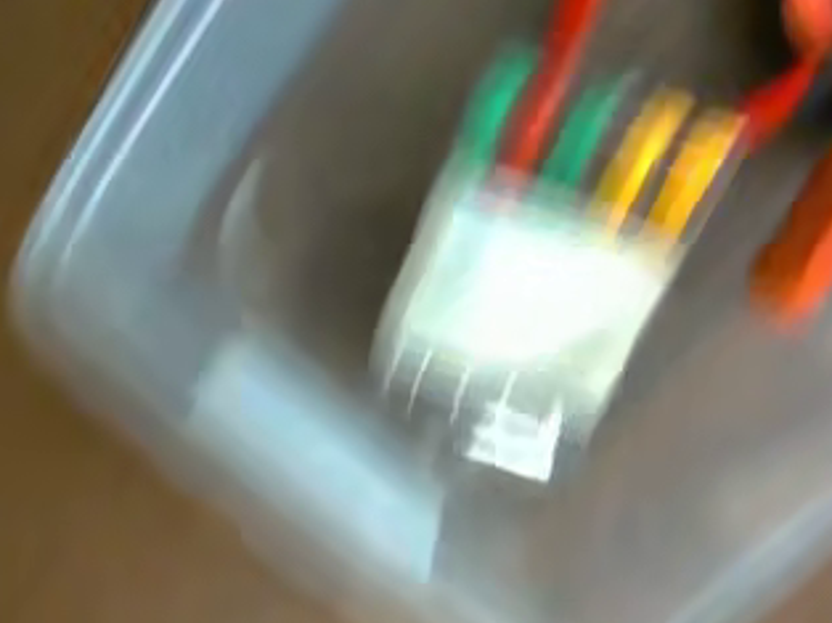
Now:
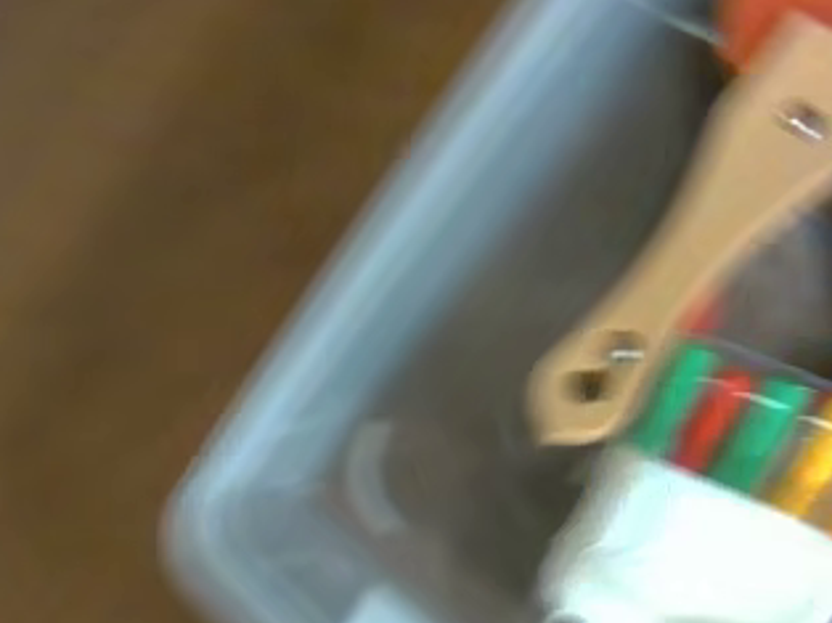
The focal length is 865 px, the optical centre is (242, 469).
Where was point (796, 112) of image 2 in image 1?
out of view
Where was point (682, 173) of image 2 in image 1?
out of view
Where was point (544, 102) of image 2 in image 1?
out of view
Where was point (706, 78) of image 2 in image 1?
out of view
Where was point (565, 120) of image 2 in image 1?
out of view
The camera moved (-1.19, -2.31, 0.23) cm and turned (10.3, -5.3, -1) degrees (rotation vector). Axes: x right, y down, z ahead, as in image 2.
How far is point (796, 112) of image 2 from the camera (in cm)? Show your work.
In image 1: out of view, so can't triangulate
Depth ≈ 21.5 cm
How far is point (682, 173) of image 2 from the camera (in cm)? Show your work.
In image 1: out of view, so can't triangulate
Depth ≈ 25.7 cm
